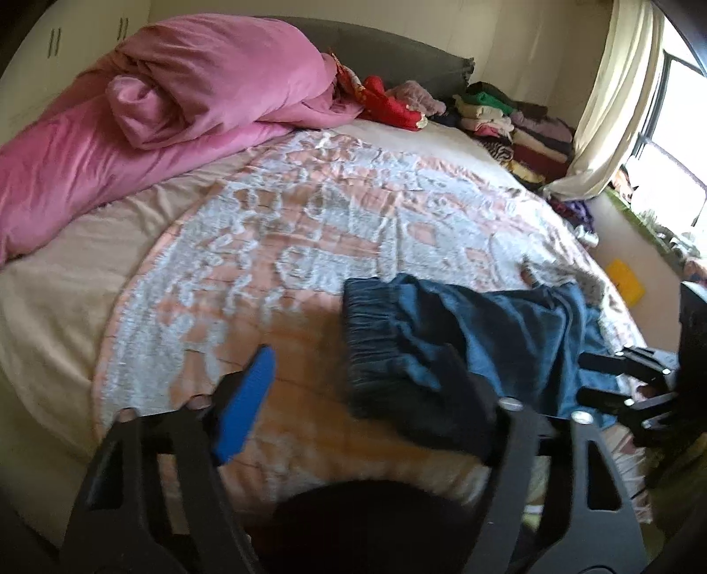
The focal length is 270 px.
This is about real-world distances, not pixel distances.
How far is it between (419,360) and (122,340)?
243 mm

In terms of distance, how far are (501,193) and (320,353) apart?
719 millimetres

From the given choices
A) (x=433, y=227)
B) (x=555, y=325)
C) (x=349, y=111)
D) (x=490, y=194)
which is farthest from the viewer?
(x=349, y=111)

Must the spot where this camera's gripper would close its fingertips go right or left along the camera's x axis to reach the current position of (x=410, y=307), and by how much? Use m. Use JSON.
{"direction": "right", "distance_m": 0.045}

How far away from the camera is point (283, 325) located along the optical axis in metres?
0.223

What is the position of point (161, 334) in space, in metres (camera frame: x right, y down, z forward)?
(-0.160, 0.044, 0.185)

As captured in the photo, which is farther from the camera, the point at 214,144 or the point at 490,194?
the point at 490,194

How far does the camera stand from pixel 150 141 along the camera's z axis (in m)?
0.261

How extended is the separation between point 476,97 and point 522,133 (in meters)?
0.401

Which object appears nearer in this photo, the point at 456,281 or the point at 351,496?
the point at 351,496

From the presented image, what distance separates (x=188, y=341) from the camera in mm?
191

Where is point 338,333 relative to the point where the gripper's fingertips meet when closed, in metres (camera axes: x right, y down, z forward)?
(-0.012, 0.010, 0.102)

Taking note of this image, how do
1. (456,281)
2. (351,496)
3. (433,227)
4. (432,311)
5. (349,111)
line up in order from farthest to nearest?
(349,111), (433,227), (456,281), (432,311), (351,496)

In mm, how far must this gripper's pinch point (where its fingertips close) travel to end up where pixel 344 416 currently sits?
92

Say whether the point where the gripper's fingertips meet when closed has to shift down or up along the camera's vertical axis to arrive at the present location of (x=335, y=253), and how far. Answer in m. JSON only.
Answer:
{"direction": "up", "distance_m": 0.067}

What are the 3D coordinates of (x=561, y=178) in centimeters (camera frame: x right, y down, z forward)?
(154.2, -76.9, 146.6)

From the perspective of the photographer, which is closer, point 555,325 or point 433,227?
point 555,325

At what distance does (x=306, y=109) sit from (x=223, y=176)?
33.8 cm

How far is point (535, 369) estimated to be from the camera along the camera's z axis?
222mm

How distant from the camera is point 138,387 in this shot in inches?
6.01

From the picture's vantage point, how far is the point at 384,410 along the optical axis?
18.4 centimetres

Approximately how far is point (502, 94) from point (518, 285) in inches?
73.02

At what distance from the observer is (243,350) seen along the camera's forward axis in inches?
7.99

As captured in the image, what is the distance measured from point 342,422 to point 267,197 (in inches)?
11.47

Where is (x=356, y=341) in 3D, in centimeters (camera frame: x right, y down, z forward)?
(0.3, 4.1, 18.7)

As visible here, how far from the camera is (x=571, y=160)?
1389mm

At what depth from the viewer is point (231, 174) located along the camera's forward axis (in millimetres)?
412
